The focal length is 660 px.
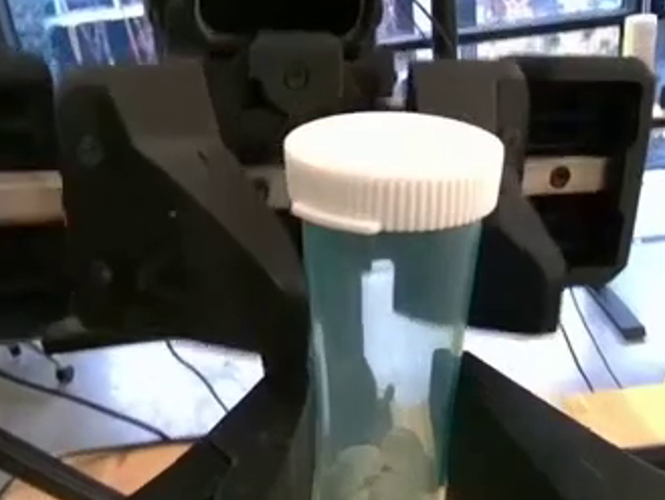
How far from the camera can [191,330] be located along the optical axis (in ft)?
0.42

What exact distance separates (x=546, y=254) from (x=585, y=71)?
2.79 inches

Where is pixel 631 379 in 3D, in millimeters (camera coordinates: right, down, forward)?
(937, 407, 2051)

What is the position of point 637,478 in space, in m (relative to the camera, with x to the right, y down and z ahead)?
(0.030, 0.023, 0.064)

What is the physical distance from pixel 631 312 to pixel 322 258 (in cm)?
255.3

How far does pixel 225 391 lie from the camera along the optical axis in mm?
808

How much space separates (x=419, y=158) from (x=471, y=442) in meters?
0.04

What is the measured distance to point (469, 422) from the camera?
86mm

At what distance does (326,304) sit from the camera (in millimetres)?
90

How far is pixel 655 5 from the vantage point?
331.5cm

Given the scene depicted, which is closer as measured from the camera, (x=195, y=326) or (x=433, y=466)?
(x=433, y=466)

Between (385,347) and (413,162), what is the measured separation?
0.03 meters

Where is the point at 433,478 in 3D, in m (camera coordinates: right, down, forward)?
(0.015, 0.035, 0.099)

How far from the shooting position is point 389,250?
3.23 inches

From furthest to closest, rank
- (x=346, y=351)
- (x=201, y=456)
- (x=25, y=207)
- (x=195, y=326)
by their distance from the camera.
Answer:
(x=25, y=207), (x=195, y=326), (x=346, y=351), (x=201, y=456)

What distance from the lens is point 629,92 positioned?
0.15 metres

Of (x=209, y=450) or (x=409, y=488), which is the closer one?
(x=209, y=450)

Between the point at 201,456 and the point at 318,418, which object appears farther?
the point at 318,418

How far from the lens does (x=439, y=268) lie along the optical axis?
3.31 inches

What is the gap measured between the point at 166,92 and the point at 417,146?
6.9 centimetres

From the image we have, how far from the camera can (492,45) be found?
3504 mm

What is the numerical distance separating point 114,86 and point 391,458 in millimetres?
89

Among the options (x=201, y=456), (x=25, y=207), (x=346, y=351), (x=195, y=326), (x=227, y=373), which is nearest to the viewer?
(x=201, y=456)
